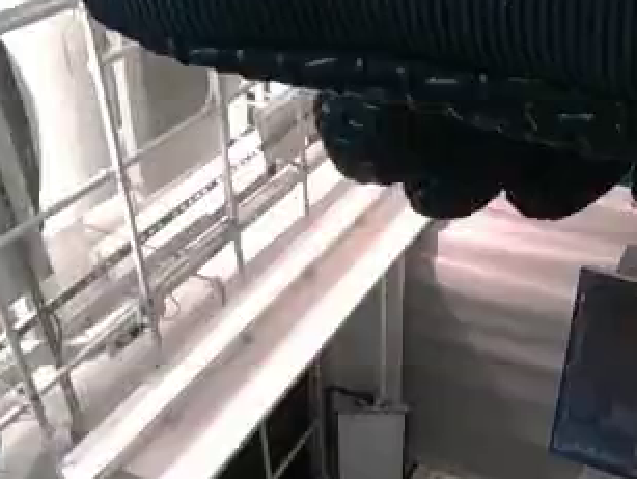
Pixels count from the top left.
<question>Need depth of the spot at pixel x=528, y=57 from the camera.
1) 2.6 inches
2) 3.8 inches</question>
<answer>1) 2.6 inches</answer>
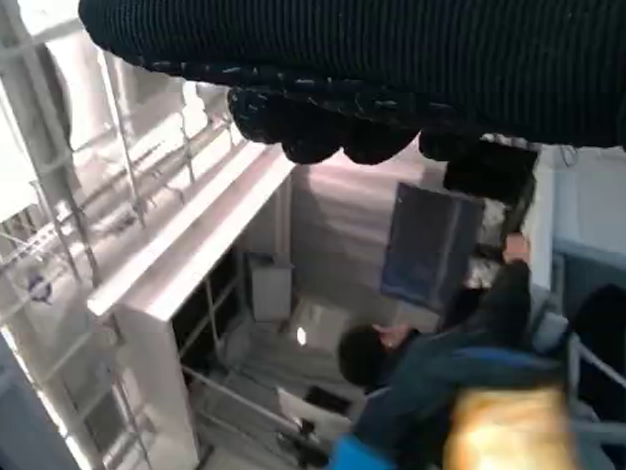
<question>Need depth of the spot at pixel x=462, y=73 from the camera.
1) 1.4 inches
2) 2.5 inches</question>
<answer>2) 2.5 inches</answer>
